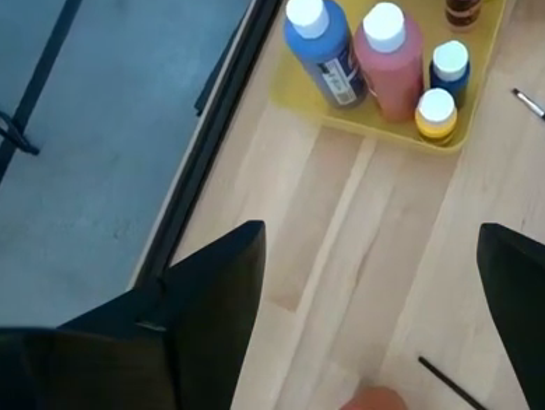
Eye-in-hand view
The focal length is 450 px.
Input: Move the pink bottle at (x=387, y=41), not the camera: which way, horizontally, gets it centred in the image?
(a) left
(b) right
Output: a
Input: Which side is the yellow paint bottle at (x=438, y=114) on compared to the cap at (x=306, y=11) in the image, right or left?
(a) left
(b) right
Output: b
Input: Up or down: which image direction moves the gripper toward the pink bottle at (x=387, y=41)?
(a) down
(b) up
Output: b
Input: Which vertical direction in image space decreases the gripper's distance from the cap at (x=306, y=11)?
(a) down
(b) up
Output: b
Input: moving the gripper 0.13 meters forward: do the fingertips end up past the yellow paint bottle at (x=438, y=114)?
(a) No
(b) Yes
Output: a
Input: in the picture, is the yellow paint bottle at (x=438, y=114) down or up relative to the pink bottle at (x=387, y=41)?
(a) up
(b) down
Output: b
